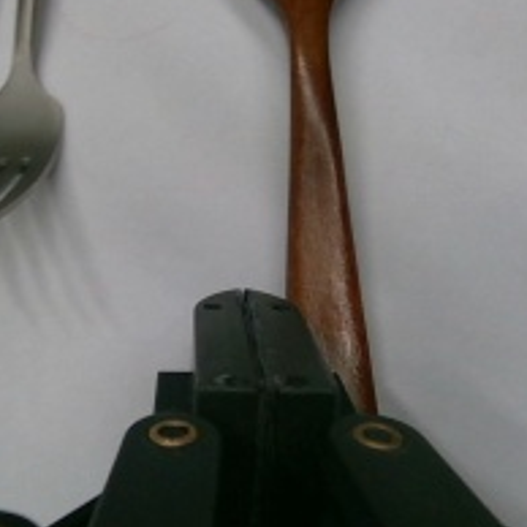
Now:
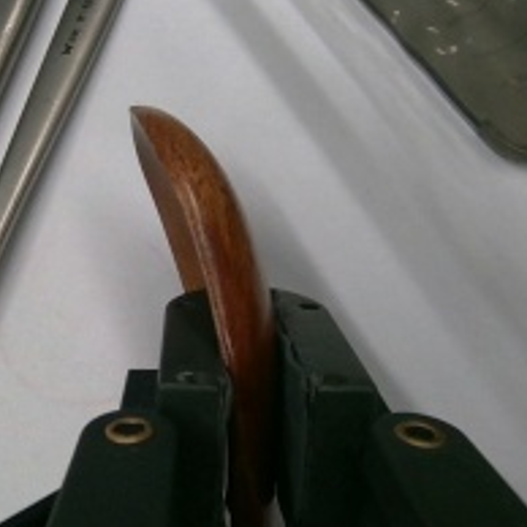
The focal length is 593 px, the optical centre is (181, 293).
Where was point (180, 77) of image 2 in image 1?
out of view
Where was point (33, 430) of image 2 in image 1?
[109, 59]
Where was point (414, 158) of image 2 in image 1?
out of view
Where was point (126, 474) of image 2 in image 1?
on the gripper
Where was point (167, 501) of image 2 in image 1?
on the gripper
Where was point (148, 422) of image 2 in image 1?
on the gripper
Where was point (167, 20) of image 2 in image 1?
out of view
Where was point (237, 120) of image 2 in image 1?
out of view
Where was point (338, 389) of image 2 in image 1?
on the gripper
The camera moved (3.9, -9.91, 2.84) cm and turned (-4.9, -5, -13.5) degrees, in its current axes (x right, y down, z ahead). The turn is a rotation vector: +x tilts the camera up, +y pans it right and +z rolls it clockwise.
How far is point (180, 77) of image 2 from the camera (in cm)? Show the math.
In image 1: out of view, so can't triangulate
Depth ~ 14.2 cm
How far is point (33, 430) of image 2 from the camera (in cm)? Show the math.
In image 1: (109, 59)
Lens distortion: small
Without the rotation = (109, 59) rotated by (4.9, 5, 13.5) degrees = (223, -5)
Shift in y = -5 - 430 = -435 px
Pixels from centre = -5 - 293 = -298 px
Depth = (focal length * move down - pixels from centre * move ahead) / shift = (593 * (-9.91) - (-298) * 2.84) / (-435) = (-5876.63 - (-846.32)) / (-435) = -5030.31 / (-435) = 11.6 cm
